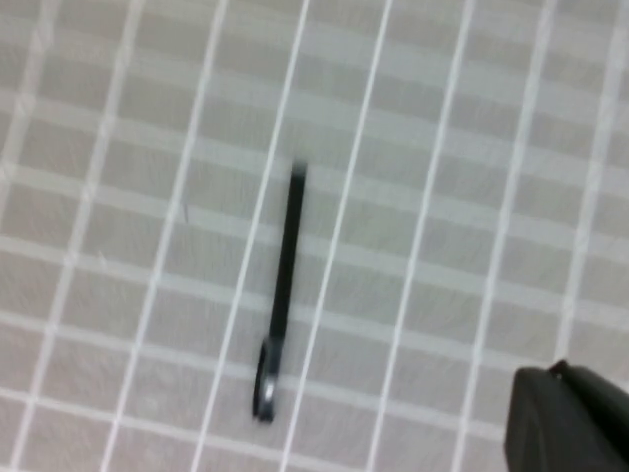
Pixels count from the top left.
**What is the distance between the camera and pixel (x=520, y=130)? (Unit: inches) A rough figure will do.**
14 inches

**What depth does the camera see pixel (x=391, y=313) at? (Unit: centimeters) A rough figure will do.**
35 centimeters

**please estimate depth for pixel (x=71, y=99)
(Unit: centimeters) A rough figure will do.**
35 centimeters

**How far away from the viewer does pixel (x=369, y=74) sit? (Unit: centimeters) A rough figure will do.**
36 centimeters

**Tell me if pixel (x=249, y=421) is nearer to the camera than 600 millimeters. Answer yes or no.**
yes

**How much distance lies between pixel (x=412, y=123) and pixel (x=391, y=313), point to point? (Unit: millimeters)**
112 millimeters

